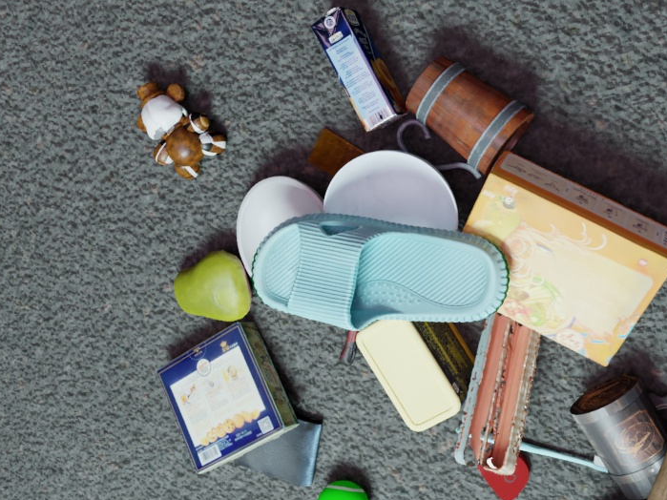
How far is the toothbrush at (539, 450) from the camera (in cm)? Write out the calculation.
Edge pixels: (456, 445), (606, 468)
Real size parallel to the image plane ≈ 17.3 cm
Size in pixels = √((606 - 456)² + (468 - 445)²) = 152 px
Focal length ≈ 880 px
Distance = focal length · real size / size in pixels = 880 · 17.3 / 152 = 100.2 cm
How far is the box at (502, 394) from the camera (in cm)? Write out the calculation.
Edge pixels: (515, 321), (483, 465)
Real size parallel to the image plane ≈ 15.8 cm
Size in pixels = √((515 - 483)² + (465 - 321)²) = 148 px
Distance = focal length · real size / size in pixels = 880 · 15.8 / 148 = 93.9 cm
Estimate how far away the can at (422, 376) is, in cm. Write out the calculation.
Edge pixels: (381, 320), (445, 420)
Real size parallel to the image plane ≈ 13.2 cm
Size in pixels = √((445 - 381)² + (420 - 320)²) = 119 px
Distance = focal length · real size / size in pixels = 880 · 13.2 / 119 = 97.6 cm
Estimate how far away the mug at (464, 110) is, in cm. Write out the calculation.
Edge pixels: (412, 87), (511, 149)
Real size parallel to the image plane ≈ 12.3 cm
Size in pixels = √((511 - 412)² + (149 - 87)²) = 117 px
Distance = focal length · real size / size in pixels = 880 · 12.3 / 117 = 92.5 cm
